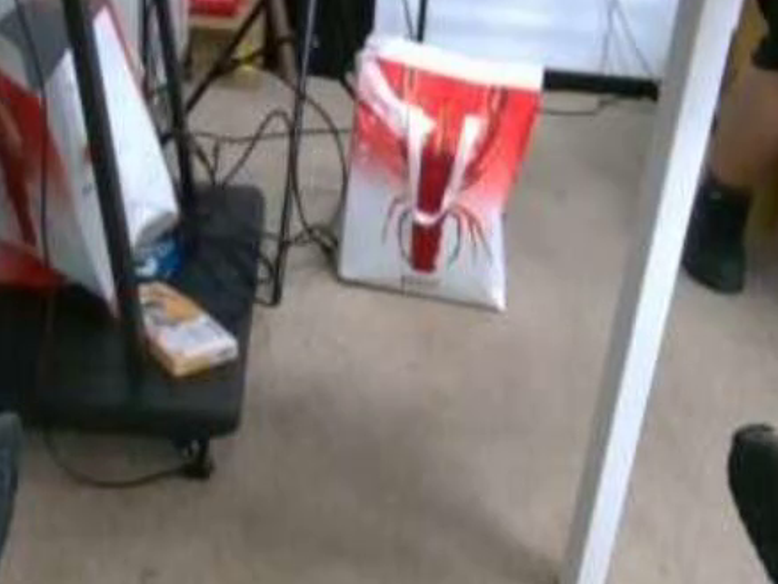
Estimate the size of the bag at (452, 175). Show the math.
Physical size ≈ 27.2 cm
Edge pixels: (350, 158), (512, 185)
Size in the image = √((512 − 350)² + (185 − 158)²) = 164 px
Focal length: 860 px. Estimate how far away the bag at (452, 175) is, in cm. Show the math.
Depth = focal length × physical size / size in the image = 860 × 27.2 / 164 = 142.6 cm
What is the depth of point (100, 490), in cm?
101.2
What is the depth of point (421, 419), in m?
1.205
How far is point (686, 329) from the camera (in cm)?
151.1
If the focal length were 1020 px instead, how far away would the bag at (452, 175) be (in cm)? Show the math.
Depth = focal length × physical size / size in the image = 1020 × 27.2 / 164 = 169.2 cm
